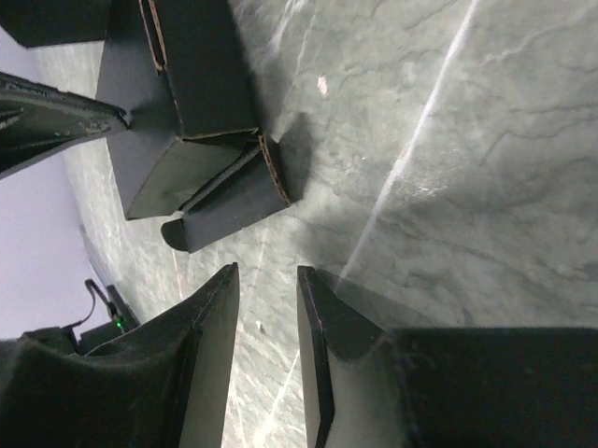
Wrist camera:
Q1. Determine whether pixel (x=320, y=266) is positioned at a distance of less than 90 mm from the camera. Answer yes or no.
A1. No

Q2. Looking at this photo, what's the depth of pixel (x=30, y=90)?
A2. Roughly 154 mm.

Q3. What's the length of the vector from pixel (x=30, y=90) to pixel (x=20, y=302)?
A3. Looks like 743 mm.

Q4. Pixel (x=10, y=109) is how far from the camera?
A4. Maybe 161 mm.

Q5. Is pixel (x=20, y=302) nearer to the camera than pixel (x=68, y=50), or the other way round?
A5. Pixel (x=68, y=50), I think.

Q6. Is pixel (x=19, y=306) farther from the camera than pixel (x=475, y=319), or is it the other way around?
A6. I'd go with pixel (x=19, y=306).

